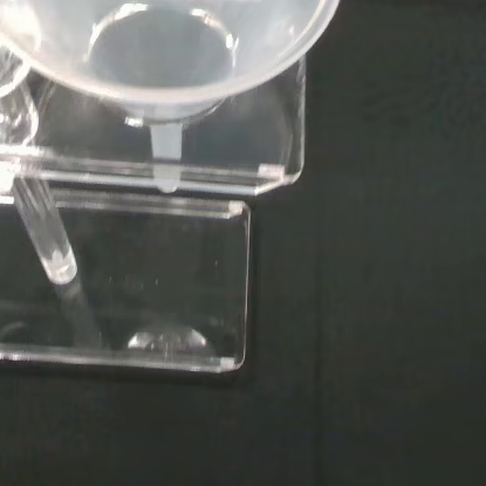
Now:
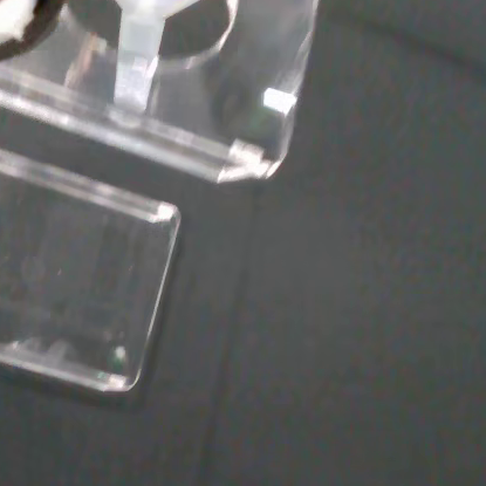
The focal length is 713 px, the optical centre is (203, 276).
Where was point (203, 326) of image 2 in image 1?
[291, 297]
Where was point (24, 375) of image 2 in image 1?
[148, 373]
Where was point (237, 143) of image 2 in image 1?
[261, 167]
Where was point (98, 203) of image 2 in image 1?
[176, 213]
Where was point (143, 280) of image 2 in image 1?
[230, 269]
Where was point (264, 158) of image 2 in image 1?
[286, 172]
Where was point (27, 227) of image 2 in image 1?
[121, 247]
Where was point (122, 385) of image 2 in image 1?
[232, 365]
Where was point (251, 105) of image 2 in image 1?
[267, 131]
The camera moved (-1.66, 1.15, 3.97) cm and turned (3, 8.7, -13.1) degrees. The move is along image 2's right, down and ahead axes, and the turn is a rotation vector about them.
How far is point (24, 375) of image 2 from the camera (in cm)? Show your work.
Same point in image 1: (148, 373)
Lens distortion: small
Without the rotation = (148, 373) rotated by (-3, -8.7, 13.1) degrees = (11, 386)
Shift in x = 11 − 24 = -13 px
Pixels from centre = 11 − 203 = -192 px
Depth = (focal length × move right − pixels from centre × move ahead) / shift = (713 × (-1.66) − (-192) × 3.97) / (-13) = (-1183.58 − (-762.24)) / (-13) = -421.34 / (-13) = 32.4 cm
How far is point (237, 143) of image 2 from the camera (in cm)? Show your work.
Same point in image 1: (261, 167)
Lens distortion: small
Without the rotation = (261, 167) rotated by (-3, -8.7, 13.1) degrees = (172, 208)
Shift in x = 172 − 237 = -65 px
Pixels from centre = 172 − 203 = -31 px
Depth = (focal length × move right − pixels from centre × move ahead) / shift = (713 × (-1.66) − (-31) × 3.97) / (-65) = (-1183.58 − (-123.07)) / (-65) = -1060.51 / (-65) = 16.3 cm
